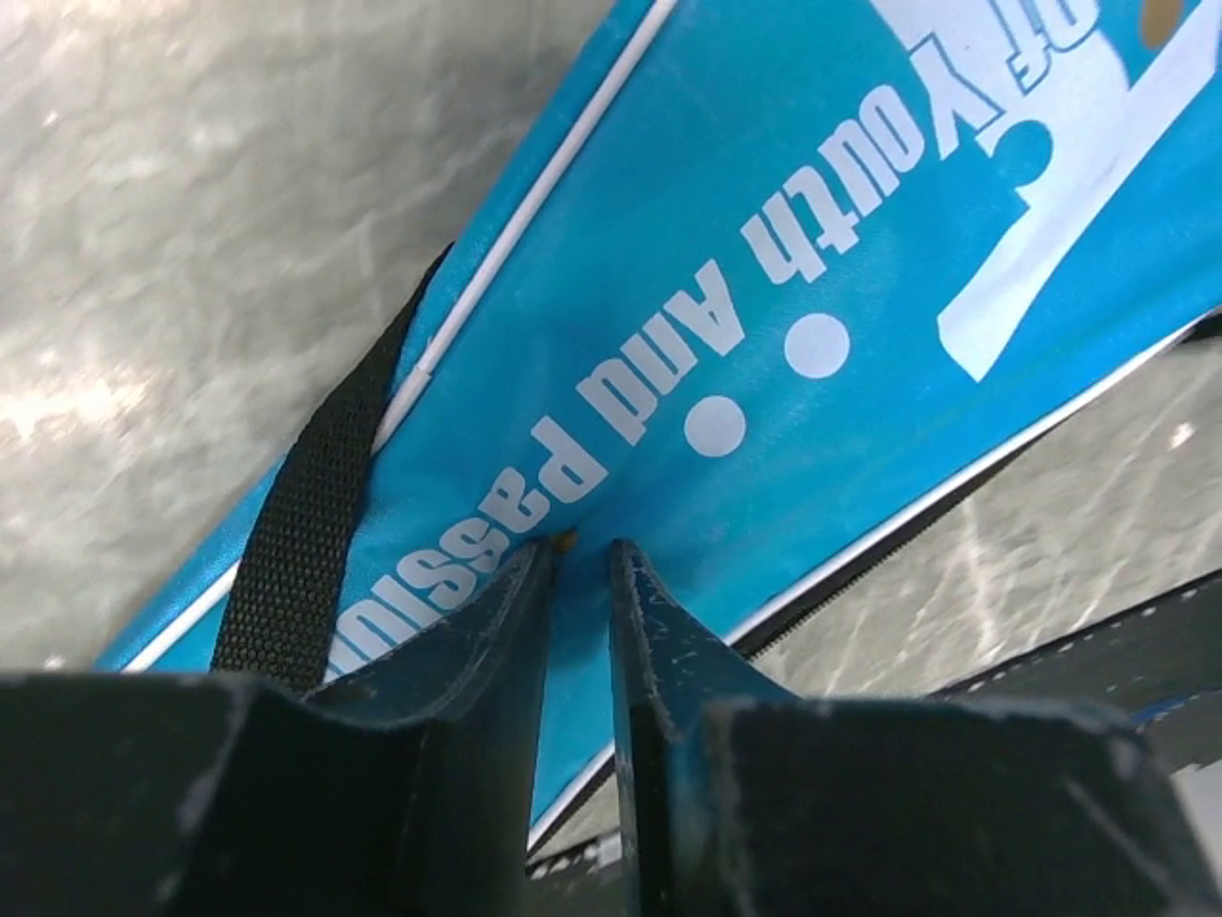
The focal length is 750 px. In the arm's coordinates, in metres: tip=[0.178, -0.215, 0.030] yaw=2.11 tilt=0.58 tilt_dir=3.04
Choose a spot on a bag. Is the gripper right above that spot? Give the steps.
Bag: pixel (808, 253)
Where the gripper would land: (568, 537)
Gap right in the picture ≈ 0.048 m
Gap up in the picture ≈ 0.055 m
Picture right, in the arm's axes = (cos(yaw), sin(yaw)) = (cos(2.11), sin(2.11)) = (-0.513, 0.858)
Picture up, in the arm's axes = (-sin(yaw), cos(yaw)) = (-0.858, -0.513)
Move = gap right · picture right + gap up · picture up = 0.048 · (-0.513, 0.858) + 0.055 · (-0.858, -0.513) = (-0.072, 0.013) m
New position = tip + move = (0.178, -0.215) + (-0.072, 0.013) = (0.106, -0.202) m
Distance to move = √((-0.072)² + 0.013²) = 0.073 m
Lined up (within 0.02 m)? 0.073 ≥ 0.02, so no
